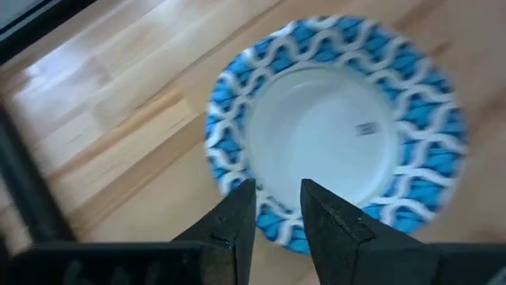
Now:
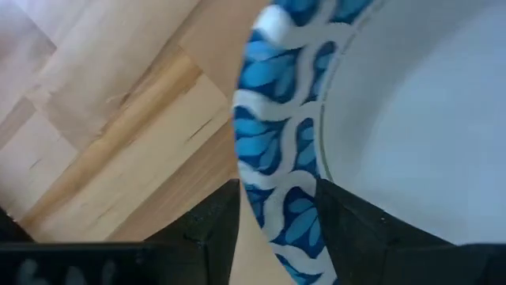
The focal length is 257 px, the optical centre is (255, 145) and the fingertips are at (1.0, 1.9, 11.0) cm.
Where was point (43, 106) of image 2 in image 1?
[92, 107]
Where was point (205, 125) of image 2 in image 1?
[178, 122]
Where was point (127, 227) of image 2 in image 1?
[119, 180]
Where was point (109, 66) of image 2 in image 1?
[137, 90]
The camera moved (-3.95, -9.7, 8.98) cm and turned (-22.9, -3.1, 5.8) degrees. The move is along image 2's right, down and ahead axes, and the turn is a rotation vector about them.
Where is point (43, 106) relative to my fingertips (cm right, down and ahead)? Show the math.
In image 1: (92, 107)
Lens distortion: small
Without the rotation = (92, 107) rotated by (22.9, 3.1, -5.8) degrees = (81, 12)
Parallax in y = 12 - 106 = -94 px
Pixels from centre = 12 - 145 = -133 px
Depth = (focal length * move down - pixels from centre * move ahead) / parallax = (257 * (-9.7) - (-133) * 8.98) / (-94) = (-2492.9 - (-1194.34)) / (-94) = -1298.56 / (-94) = 13.8 cm
Right of the camera = (x - centre x) * depth / focal length = (43 - 255) * 13.8 / 257 = -11.4 cm
Down from the camera = (y - centre y) * depth / focal length = (106 - 145) * 13.8 / 257 = -2.1 cm
From the fingertips = (right, down, depth) - fingertips = (-11.4, -2.1, 13.8) - (1.0, 1.9, 11.0) = (-12.4, -4.0, 2.8) cm
Is that point where the fingertips would close? no
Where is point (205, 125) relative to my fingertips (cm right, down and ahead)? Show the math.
In image 1: (178, 122)
Lens distortion: small
Without the rotation = (178, 122) rotated by (22.9, 3.1, -5.8) degrees = (177, 18)
Parallax in y = 18 - 125 = -107 px
Pixels from centre = 18 - 145 = -127 px
Depth = (focal length * move down - pixels from centre * move ahead) / parallax = (257 * (-9.7) - (-127) * 8.98) / (-107) = (-2492.9 - (-1140.46)) / (-107) = -1352.44 / (-107) = 12.6 cm
Right of the camera = (x - centre x) * depth / focal length = (205 - 255) * 12.6 / 257 = -2.5 cm
Down from the camera = (y - centre y) * depth / focal length = (125 - 145) * 12.6 / 257 = -1.0 cm
From the fingertips = (right, down, depth) - fingertips = (-2.5, -1.0, 12.6) - (1.0, 1.9, 11.0) = (-3.5, -2.9, 1.6) cm
Is that point where the fingertips would close? no
